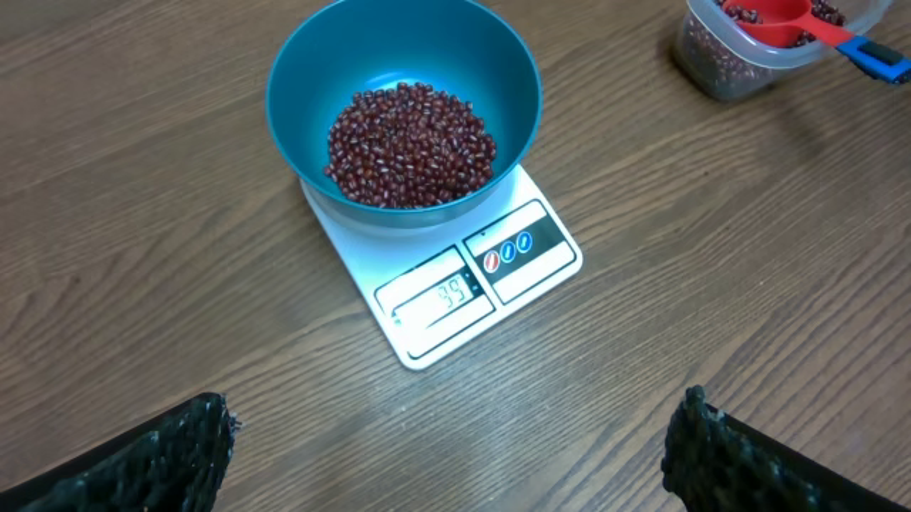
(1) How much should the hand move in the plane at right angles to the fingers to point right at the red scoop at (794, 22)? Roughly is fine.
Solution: right: 10 inches; up: 3 inches
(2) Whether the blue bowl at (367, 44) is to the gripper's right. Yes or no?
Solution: no
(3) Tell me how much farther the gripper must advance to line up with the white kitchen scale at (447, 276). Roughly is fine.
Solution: 9 inches
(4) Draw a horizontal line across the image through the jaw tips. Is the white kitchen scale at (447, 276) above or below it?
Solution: above
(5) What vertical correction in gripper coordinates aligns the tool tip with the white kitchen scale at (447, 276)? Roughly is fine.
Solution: down: 3 inches
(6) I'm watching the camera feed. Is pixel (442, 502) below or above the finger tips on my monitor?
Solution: below
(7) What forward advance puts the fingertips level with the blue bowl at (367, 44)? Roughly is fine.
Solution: 12 inches
